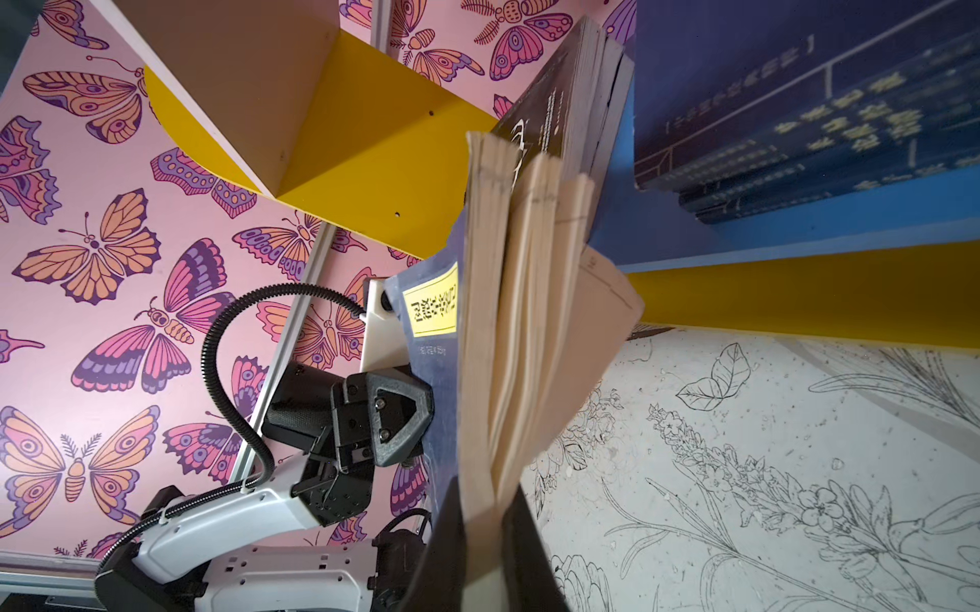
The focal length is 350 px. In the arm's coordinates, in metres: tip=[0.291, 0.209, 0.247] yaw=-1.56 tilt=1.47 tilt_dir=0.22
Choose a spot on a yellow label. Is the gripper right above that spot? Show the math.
Yellow label: pixel (426, 315)
Where the gripper would land: (916, 591)
Gap right in the picture ≈ -0.046 m
Gap up in the picture ≈ 0.108 m
Picture right, in the arm's axes = (cos(yaw), sin(yaw)) = (cos(-1.56), sin(-1.56)) = (0.011, -1.000)
Picture up, in the arm's axes = (-sin(yaw), cos(yaw)) = (1.000, 0.011)
Move = gap right × picture right + gap up × picture up = -0.046 × (0.011, -1.000) + 0.108 × (1.000, 0.011) = (0.107, 0.047) m
Target = tip + move = (0.291, 0.209) + (0.107, 0.047) = (0.398, 0.256) m
Distance to move = √(0.107² + 0.047²) = 0.117 m
Lined up (within 0.02 m)? 0.117 ≥ 0.02, so no
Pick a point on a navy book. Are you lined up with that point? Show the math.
Navy book: pixel (736, 65)
Where the gripper would land: (916, 591)
Gap right in the picture ≈ 0.113 m (measured in the arm's xy plane; from this camera angle, the point appears left of the landing spot)
Gap up in the picture ≈ 0.095 m
Picture right, in the arm's axes = (cos(yaw), sin(yaw)) = (cos(-1.56), sin(-1.56)) = (0.011, -1.000)
Picture up, in the arm's axes = (-sin(yaw), cos(yaw)) = (1.000, 0.011)
Move = gap right × picture right + gap up × picture up = 0.113 × (0.011, -1.000) + 0.095 × (1.000, 0.011) = (0.096, -0.112) m
Target = tip + move = (0.291, 0.209) + (0.096, -0.112) = (0.387, 0.097) m
Distance to move = √(0.096² + (-0.112)²) = 0.148 m
Lined up (within 0.02 m)? 0.148 ≥ 0.02, so no
